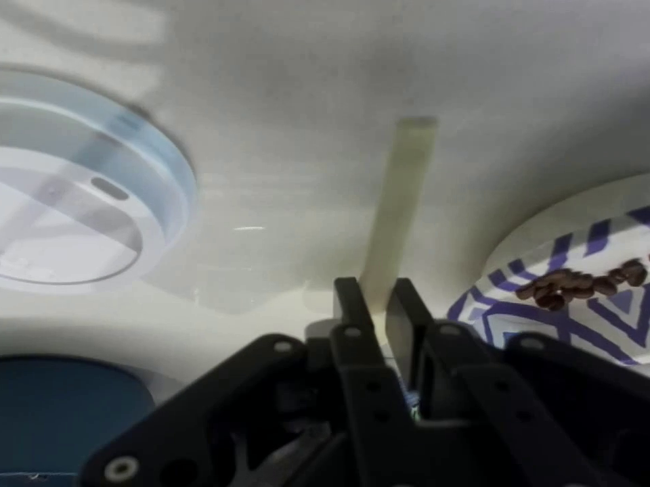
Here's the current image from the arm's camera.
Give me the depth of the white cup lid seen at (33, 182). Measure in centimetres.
Close to 13.2 centimetres.

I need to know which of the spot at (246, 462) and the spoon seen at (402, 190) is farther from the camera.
Probably the spoon seen at (402, 190).

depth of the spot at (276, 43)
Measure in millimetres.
The camera is 126 millimetres from the spot at (276, 43).

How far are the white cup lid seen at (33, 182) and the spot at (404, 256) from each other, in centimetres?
Around 14.5 centimetres.

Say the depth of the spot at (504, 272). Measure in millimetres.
Estimated at 173 millimetres.

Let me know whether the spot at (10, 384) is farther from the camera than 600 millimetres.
no

